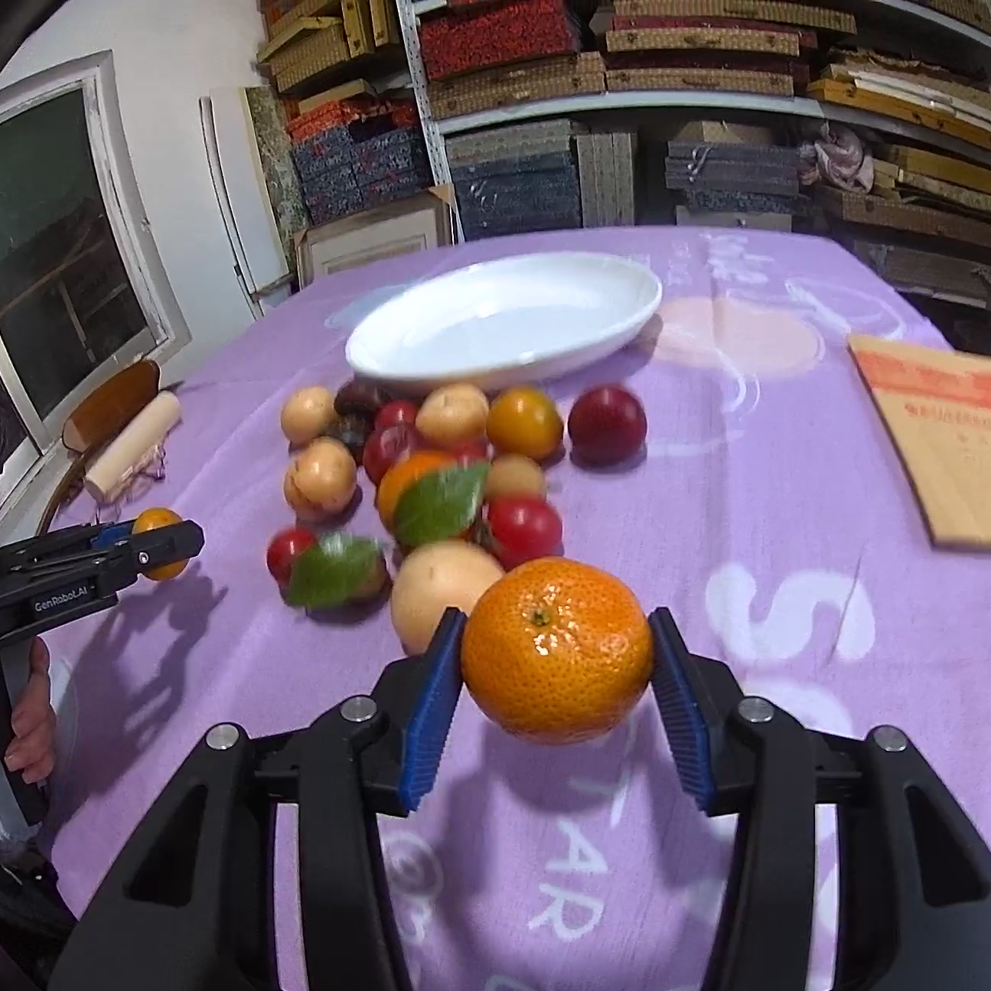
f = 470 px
**Question:** Using a camera frame where z increases straight out from the lens, is the z value of the red header larger than that of the pebbly bright-orange mandarin at (555, 659)?
**Answer:** Yes.

**Question:** If a plate must go to the left of both the pebbly bright-orange mandarin at (555, 659) and the red header in the image, which one must it go beside, the pebbly bright-orange mandarin at (555, 659) or the red header?
**Answer:** The pebbly bright-orange mandarin.

**Question:** If a curtain were drawn across the photo starting from the right edge, would the red header be hidden before the centre is?
**Answer:** Yes.

**Question:** With two side-by-side cameras at this spot, which would have the smaller pixel offset between views: the pebbly bright-orange mandarin at (555, 659) or the red header?
**Answer:** The red header.

